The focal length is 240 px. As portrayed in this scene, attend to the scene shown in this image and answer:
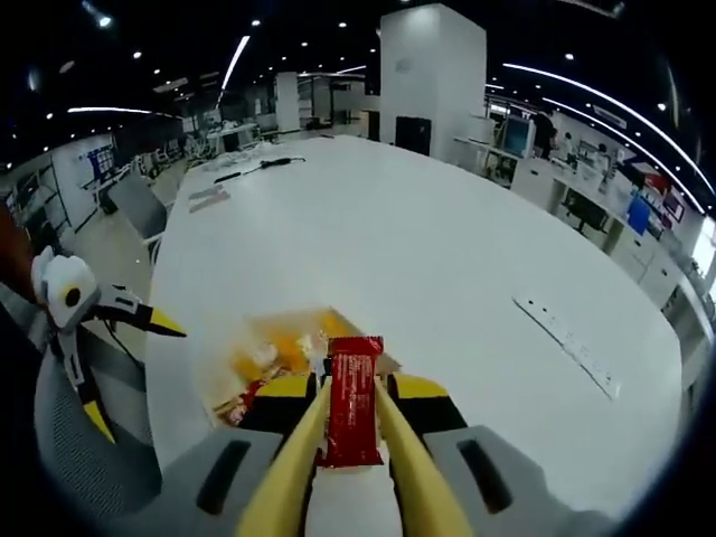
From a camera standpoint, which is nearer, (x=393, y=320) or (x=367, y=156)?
(x=393, y=320)

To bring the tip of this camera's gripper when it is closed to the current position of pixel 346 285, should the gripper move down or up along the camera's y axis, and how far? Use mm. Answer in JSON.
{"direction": "up", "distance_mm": 33}

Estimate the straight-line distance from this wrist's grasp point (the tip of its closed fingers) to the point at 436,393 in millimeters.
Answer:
49

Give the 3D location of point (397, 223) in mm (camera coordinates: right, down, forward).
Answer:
(99, -111, 524)

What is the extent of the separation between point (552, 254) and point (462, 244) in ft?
0.915

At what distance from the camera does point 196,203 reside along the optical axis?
0.663m

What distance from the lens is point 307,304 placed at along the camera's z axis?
34.1 cm

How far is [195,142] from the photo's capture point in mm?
4330

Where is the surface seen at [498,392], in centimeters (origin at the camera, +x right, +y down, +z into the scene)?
(18.0, 15.0, 22.6)

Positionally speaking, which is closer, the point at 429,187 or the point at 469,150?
the point at 429,187

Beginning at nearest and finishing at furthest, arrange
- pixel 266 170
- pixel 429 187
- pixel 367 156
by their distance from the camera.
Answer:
pixel 429 187, pixel 266 170, pixel 367 156

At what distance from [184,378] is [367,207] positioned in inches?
21.09

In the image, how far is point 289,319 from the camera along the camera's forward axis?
0.933ft

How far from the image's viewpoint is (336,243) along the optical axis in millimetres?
462

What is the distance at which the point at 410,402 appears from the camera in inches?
3.22

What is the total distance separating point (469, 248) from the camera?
45.2cm

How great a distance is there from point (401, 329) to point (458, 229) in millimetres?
324

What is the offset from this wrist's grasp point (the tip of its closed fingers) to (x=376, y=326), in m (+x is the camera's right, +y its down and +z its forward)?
(0.019, 0.018, 0.185)

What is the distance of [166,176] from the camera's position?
4.075 metres

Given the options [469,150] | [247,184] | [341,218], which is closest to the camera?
[341,218]

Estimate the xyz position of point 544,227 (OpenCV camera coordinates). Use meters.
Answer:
(0.597, -0.139, 0.555)

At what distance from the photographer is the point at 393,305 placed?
13.40 inches

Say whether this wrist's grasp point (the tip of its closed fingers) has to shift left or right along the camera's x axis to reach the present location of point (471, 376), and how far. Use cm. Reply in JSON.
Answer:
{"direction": "right", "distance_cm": 13.5}

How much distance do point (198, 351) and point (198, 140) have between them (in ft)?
21.095

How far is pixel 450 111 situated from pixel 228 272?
2.902 metres

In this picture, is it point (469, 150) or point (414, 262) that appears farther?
point (469, 150)

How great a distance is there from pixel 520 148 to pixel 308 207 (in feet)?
7.073
